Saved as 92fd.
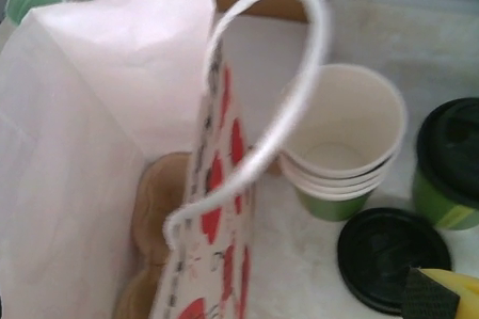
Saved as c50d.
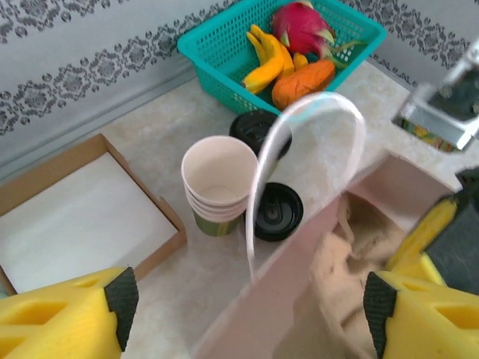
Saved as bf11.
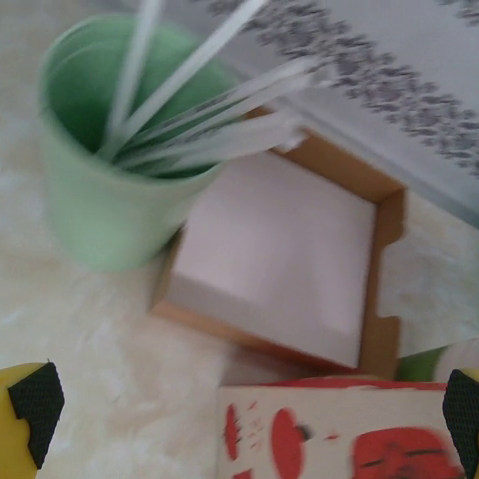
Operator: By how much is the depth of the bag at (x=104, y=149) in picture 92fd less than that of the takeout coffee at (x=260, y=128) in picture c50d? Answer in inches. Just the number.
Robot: 3.4
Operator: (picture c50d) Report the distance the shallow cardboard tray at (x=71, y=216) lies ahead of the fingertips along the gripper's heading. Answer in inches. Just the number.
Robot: 12.0
